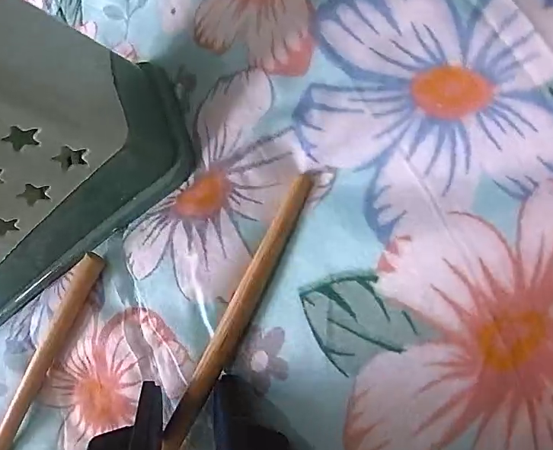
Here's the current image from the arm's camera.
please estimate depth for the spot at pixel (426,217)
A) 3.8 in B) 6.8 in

A) 3.8 in

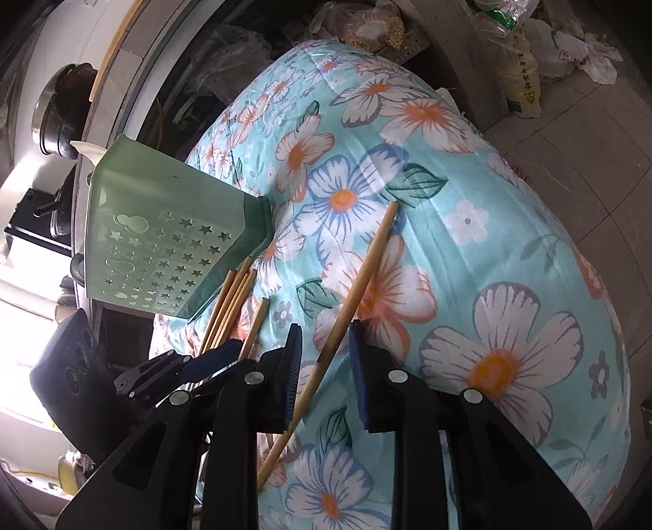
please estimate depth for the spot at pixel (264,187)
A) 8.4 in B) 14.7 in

A) 8.4 in

